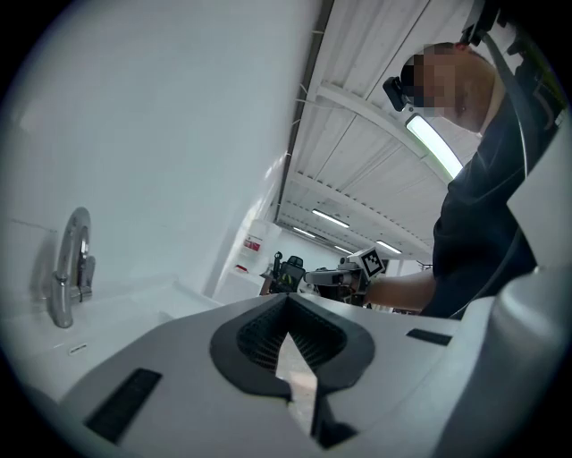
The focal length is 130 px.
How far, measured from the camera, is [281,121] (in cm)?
117.2

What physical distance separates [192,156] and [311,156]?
234.3 cm

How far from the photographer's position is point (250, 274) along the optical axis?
1.061 m

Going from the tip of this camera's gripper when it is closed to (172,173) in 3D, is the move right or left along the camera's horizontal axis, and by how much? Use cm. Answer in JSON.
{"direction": "left", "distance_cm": 39.0}

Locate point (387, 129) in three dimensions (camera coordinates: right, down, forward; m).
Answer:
(1.119, -1.103, 1.097)

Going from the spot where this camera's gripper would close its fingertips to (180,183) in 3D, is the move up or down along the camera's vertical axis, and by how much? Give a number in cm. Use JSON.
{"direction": "up", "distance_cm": 22.0}

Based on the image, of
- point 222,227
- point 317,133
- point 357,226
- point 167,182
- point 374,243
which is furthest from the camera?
point 374,243

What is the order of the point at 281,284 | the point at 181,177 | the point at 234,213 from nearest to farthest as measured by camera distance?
1. the point at 181,177
2. the point at 234,213
3. the point at 281,284

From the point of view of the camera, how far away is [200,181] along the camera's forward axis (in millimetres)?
529

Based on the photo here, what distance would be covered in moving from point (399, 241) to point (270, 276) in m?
4.624

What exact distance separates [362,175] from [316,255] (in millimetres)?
3985

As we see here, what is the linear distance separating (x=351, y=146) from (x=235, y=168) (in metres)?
1.849

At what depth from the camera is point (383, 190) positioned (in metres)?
2.290

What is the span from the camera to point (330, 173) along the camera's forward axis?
257.4cm

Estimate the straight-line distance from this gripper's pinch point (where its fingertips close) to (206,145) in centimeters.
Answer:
61.6

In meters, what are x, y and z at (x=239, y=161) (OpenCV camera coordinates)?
(-0.304, -0.441, 0.813)

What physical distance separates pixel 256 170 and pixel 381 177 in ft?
7.085

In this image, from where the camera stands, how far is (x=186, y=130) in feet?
1.060

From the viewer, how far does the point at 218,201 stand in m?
0.771

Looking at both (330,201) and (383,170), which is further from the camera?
(330,201)

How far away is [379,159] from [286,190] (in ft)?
7.749

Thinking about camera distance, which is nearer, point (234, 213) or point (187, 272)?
point (187, 272)

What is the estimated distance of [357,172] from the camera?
220.3cm

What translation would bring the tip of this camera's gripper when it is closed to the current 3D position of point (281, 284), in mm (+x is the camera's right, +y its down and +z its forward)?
(-106, 972, 2296)

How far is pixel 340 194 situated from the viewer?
3.041 metres

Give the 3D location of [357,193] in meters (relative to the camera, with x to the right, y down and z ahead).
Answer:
(1.592, -0.780, 2.774)

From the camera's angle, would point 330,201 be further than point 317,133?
Yes
